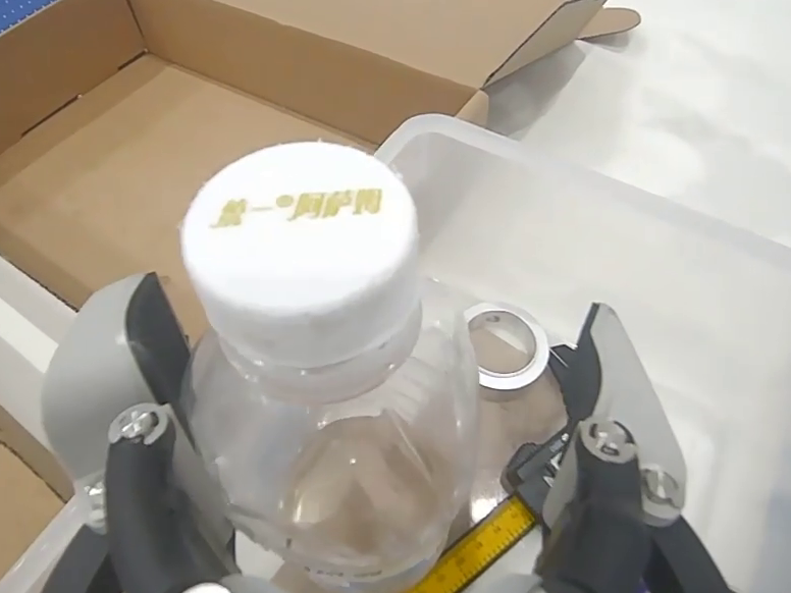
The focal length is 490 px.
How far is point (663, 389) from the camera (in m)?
0.240
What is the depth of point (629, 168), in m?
0.324
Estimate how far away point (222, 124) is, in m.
0.361
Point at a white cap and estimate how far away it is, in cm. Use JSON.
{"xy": [302, 239], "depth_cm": 7.9}
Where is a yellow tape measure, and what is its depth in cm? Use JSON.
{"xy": [469, 556], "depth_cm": 19.5}
